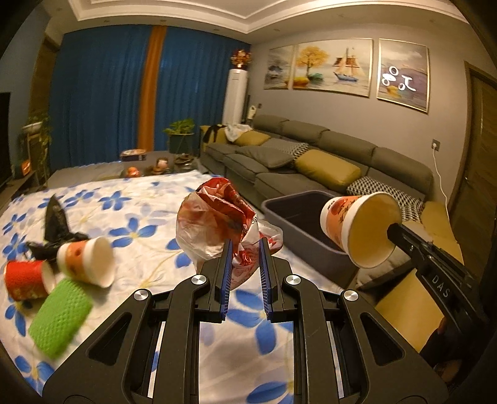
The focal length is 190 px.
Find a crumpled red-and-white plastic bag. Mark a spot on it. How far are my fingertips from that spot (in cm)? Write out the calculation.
Where the fingertips would meet: at (245, 247), depth ≈ 13.1 cm
Crumpled red-and-white plastic bag: at (214, 224), depth ≈ 13.4 cm
Ahead = object depth - fingertip depth = 13.4 - 13.1 = 0.3 cm
Right of the fingertips ≈ -2.2 cm
Down from the fingertips ≈ -1.6 cm
Distance = √(ahead² + right² + down²) = √(0.3² + (-2.2)² + (-1.6)²) = 2.7 cm
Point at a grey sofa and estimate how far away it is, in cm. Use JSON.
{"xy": [346, 147], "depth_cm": 168.9}
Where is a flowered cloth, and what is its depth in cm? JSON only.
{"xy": [140, 218], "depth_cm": 36.8}
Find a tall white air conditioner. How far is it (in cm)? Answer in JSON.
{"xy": [235, 96], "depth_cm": 299.2}
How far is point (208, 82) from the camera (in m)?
2.888
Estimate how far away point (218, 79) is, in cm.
295.9
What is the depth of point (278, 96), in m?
2.636
